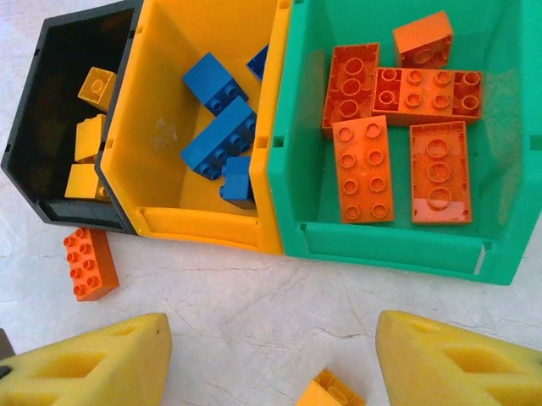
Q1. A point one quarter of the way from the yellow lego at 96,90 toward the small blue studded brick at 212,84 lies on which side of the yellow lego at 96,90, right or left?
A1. Right.

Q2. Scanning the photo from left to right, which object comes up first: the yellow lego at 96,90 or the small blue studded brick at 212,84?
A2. The yellow lego.

